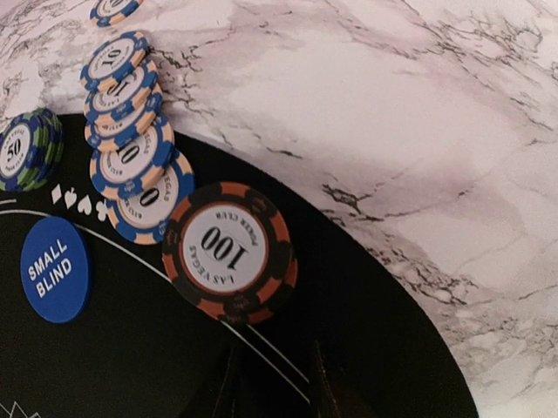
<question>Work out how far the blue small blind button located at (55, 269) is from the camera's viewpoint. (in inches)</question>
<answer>4.2 in from the camera.</answer>
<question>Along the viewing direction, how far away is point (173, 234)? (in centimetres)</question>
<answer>9.0 cm from the camera.</answer>
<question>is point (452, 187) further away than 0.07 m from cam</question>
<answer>yes</answer>
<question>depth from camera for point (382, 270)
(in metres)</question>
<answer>I'd say 0.098 m.</answer>
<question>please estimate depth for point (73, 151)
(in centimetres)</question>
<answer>Roughly 11.9 cm.</answer>
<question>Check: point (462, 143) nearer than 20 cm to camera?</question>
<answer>yes</answer>
